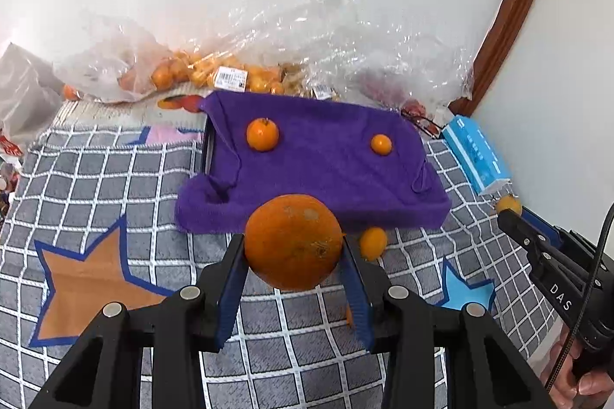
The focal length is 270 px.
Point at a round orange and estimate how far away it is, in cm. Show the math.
Position in the image: (262, 132)
Endpoints: (246, 134), (279, 134)
Apparent size = 279 - 246 = 33 px
Real size ≈ 4.2 cm
Depth = focal length × real size / apparent size = 270 × 4.2 / 33 = 34.4 cm
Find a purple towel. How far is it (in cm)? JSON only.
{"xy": [323, 157], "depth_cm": 37.3}
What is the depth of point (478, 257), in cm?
31.2
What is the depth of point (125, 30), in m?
0.258
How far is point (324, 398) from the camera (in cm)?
17.9
